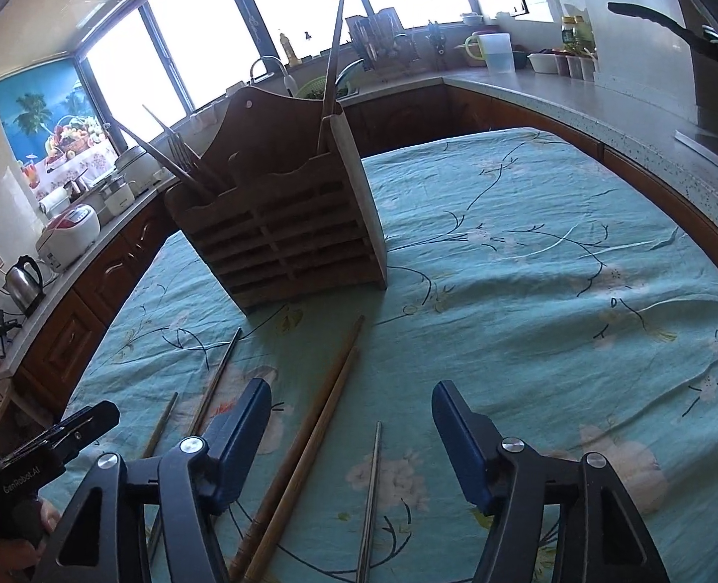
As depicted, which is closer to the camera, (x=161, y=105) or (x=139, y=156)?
(x=139, y=156)

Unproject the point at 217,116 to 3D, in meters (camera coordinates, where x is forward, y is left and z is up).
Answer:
(1.552, 0.860, 1.097)

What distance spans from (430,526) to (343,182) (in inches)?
7.62

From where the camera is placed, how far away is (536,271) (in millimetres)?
196

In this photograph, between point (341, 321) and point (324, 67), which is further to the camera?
point (324, 67)

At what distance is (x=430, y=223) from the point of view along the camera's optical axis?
283mm

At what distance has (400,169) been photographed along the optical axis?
15.85 inches

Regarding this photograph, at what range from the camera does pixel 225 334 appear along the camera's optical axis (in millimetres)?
256

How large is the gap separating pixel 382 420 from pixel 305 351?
7.9 cm

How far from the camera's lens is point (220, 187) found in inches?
9.10

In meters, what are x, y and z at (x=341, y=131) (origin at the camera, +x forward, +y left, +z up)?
(0.186, 0.011, 0.106)

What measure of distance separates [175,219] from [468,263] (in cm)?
22.7

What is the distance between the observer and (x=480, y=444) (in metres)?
0.07

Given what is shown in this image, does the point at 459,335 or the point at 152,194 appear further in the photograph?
the point at 152,194

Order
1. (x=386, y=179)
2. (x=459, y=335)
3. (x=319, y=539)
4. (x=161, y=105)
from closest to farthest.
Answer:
(x=319, y=539)
(x=459, y=335)
(x=386, y=179)
(x=161, y=105)

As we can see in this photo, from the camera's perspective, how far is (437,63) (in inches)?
47.14

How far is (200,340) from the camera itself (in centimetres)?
26.2

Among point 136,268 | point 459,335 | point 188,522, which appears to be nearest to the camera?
point 188,522

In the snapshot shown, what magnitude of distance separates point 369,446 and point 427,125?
1216 millimetres

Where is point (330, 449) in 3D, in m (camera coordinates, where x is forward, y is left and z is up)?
(0.153, 0.015, -0.086)

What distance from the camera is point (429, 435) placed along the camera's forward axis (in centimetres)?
14.3

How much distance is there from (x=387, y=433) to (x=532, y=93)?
62.9 centimetres

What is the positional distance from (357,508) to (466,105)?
1041 mm
